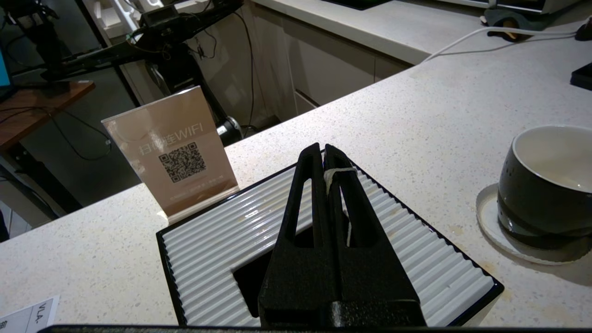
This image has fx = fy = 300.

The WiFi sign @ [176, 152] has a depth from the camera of 35 cm.
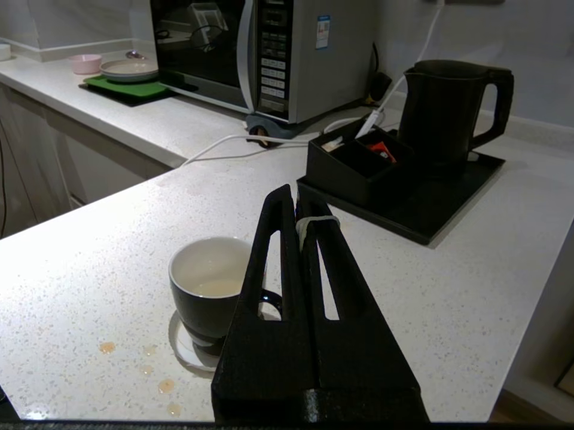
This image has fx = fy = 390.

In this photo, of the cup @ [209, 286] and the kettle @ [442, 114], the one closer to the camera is the cup.
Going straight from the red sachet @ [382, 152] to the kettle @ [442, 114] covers 11 cm.
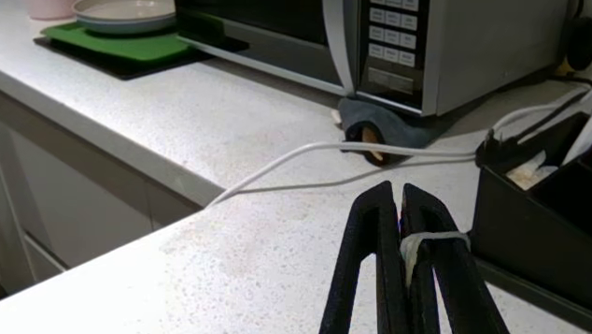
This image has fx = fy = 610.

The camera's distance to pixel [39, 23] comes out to 124 cm.
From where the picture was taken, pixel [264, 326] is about 43 cm away.
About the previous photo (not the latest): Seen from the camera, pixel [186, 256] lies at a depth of 38 cm.
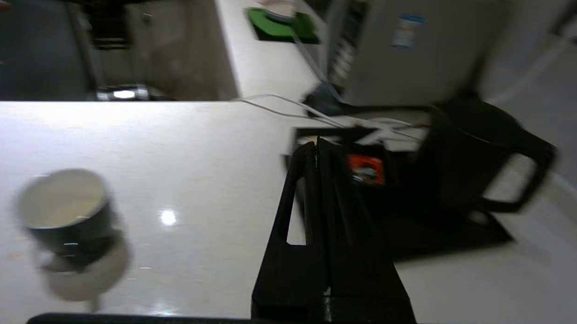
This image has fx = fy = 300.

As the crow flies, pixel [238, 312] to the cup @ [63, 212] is 24 cm.
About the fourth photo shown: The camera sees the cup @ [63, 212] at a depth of 35 cm.
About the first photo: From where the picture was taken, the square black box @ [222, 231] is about 19 cm away.
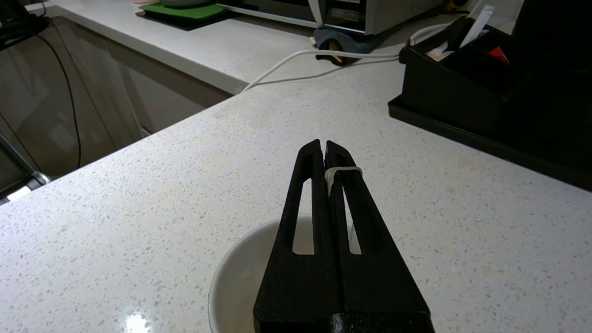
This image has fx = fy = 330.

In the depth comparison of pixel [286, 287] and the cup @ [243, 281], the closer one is pixel [286, 287].
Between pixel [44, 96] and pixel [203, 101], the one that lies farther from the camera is pixel [44, 96].
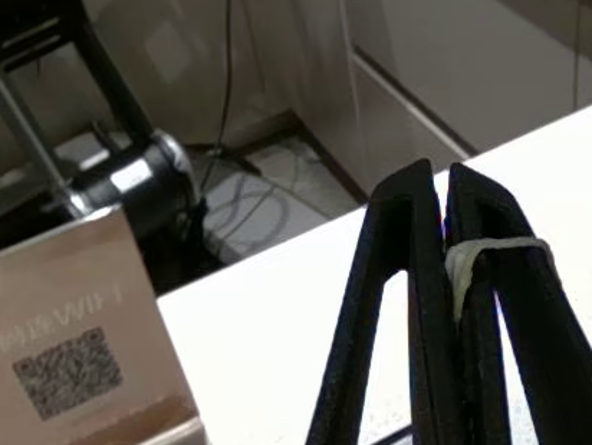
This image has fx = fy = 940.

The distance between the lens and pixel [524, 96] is 110 cm.
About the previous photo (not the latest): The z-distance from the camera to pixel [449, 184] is 34 cm.
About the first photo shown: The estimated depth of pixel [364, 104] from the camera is 54 cm.
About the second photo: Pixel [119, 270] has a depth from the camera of 49 cm.
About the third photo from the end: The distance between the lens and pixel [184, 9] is 155 cm.
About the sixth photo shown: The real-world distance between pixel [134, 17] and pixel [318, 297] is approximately 128 cm.
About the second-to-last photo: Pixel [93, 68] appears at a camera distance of 133 cm.
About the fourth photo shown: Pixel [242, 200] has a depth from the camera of 49 cm.
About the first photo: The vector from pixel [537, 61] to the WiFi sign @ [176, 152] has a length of 65 cm.
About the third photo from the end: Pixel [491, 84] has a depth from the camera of 70 cm.
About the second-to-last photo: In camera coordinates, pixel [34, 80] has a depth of 125 cm.
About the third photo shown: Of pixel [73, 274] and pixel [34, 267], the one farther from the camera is pixel [34, 267].
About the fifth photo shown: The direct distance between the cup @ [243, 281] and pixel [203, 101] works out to 66 cm.
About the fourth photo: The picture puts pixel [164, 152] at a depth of 54 cm.
